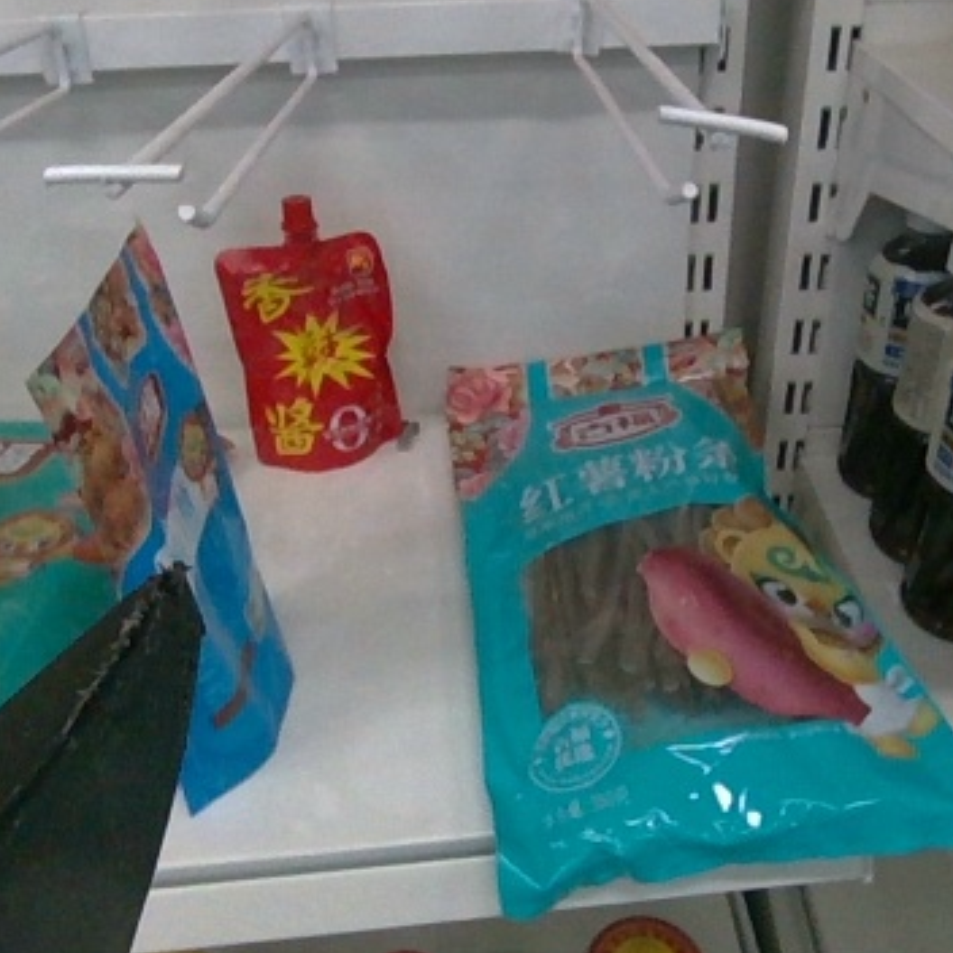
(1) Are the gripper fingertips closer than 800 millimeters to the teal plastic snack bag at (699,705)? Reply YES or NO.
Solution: YES
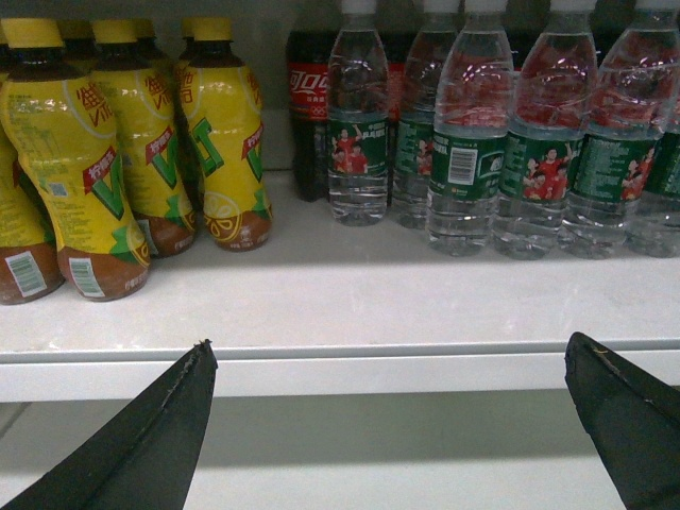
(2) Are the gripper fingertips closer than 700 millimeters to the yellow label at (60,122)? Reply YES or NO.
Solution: YES
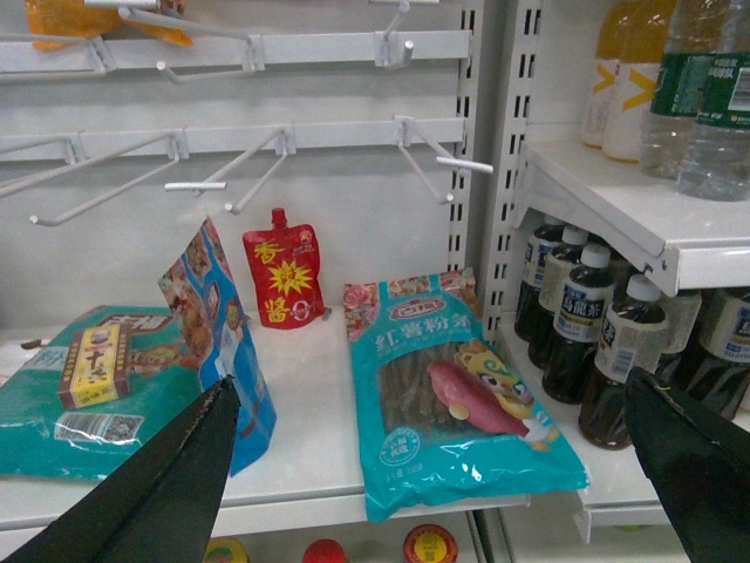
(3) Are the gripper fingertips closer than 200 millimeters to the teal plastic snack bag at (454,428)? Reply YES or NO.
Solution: NO
